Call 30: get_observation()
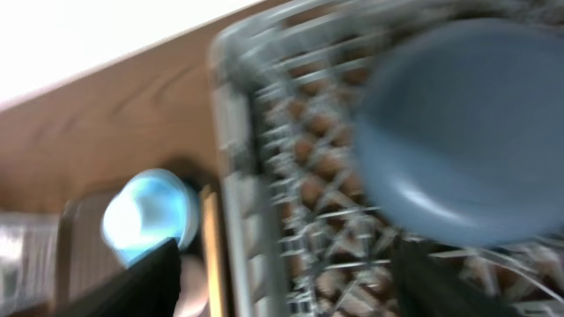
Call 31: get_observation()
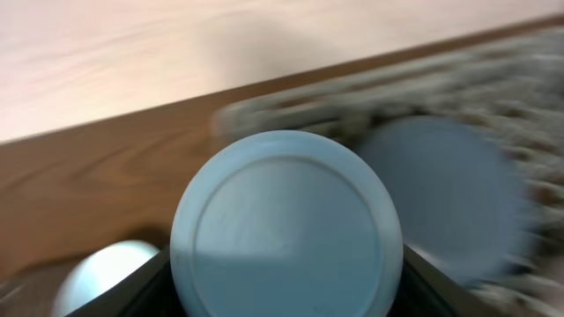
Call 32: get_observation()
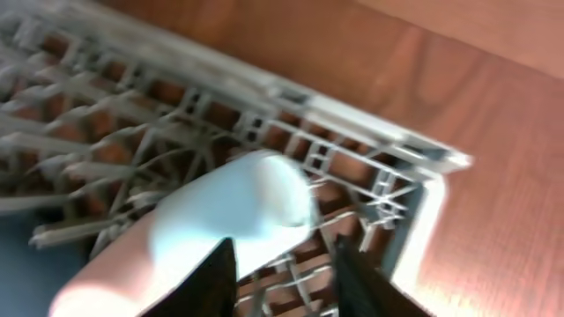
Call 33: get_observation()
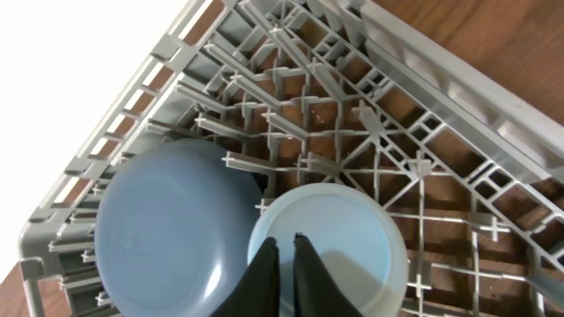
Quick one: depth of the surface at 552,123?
~14.9 cm.
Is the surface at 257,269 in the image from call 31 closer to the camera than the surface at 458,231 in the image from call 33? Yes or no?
Yes.
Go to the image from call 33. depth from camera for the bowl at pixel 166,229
~25.3 cm.
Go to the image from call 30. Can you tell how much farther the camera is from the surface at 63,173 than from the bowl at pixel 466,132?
~29.1 cm.
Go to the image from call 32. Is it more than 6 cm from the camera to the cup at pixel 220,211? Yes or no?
Yes.
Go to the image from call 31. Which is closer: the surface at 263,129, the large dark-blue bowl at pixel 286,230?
The large dark-blue bowl at pixel 286,230.
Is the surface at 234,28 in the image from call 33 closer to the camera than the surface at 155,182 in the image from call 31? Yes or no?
Yes.
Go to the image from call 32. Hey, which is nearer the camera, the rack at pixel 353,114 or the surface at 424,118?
The rack at pixel 353,114.
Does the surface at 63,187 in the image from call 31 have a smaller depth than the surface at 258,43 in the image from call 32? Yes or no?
No.
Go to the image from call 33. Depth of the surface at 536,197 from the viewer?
~21.0 cm.
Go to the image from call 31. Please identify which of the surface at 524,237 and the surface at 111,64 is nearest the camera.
The surface at 524,237.
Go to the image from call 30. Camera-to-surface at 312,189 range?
~33.9 cm.
